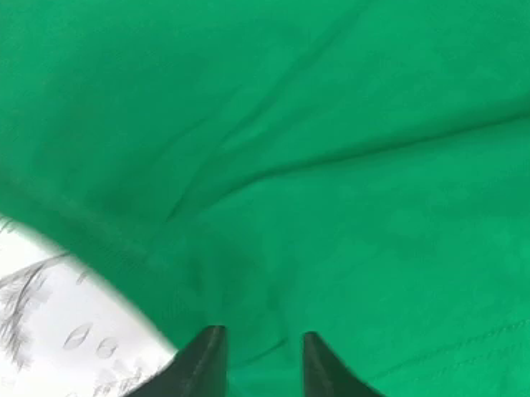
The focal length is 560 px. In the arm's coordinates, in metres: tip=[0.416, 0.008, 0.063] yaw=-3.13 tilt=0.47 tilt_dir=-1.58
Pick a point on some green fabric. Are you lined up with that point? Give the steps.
Green fabric: at (437, 146)
Going straight down, the gripper lands at: (260, 278)
Offset right in the image ≈ 0.054 m
Offset up in the image ≈ 0.044 m
Image right, in the arm's axes = (cos(yaw), sin(yaw)) = (cos(-3.13), sin(-3.13)) = (-1.000, -0.012)
Image up, in the arm's axes = (-sin(yaw), cos(yaw)) = (0.012, -1.000)
Move = offset right * image right + offset up * image up = 0.054 * (-1.000, -0.012) + 0.044 * (0.012, -1.000) = (-0.053, -0.045) m
Target = tip + move = (0.416, 0.008) + (-0.053, -0.045) = (0.363, -0.037) m
Distance to move = sqrt((-0.053)^2 + (-0.045)^2) = 0.070 m
Lined up (within 0.02 m)? 0.070 >= 0.02, so no
